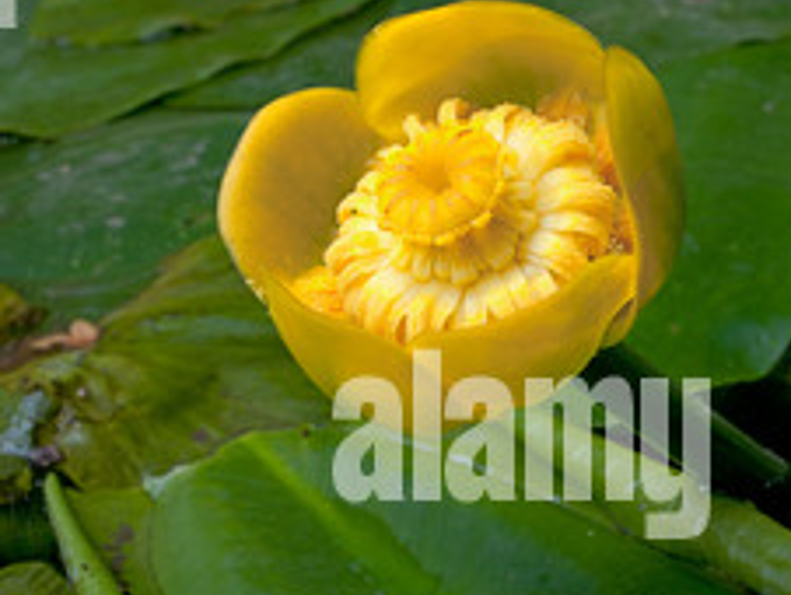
> Measure the width of the yellow water lily flower from the image.
[A] 5.0 centimeters [B] 9.4 centimeters
[A] 5.0 centimeters
> Say the depth of the yellow water lily flower.
[A] 23.0 centimeters [B] 5.5 centimeters [C] 47.1 centimeters [D] 11.2 centimeters
[A] 23.0 centimeters
> Longest visible extent of the flower center?
[A] 6.5 centimeters [B] 10.3 centimeters [C] 16.1 centimeters [D] 4.2 centimeters
[D] 4.2 centimeters
> From where this photo was taken, how far away is the yellow petal at <645, 169>?
[A] 4.9 centimeters [B] 8.1 centimeters [C] 13.4 centimeters [D] 22.3 centimeters
[D] 22.3 centimeters
> please estimate depth for the flower center
[A] 23.1 centimeters [B] 13.2 centimeters
[A] 23.1 centimeters
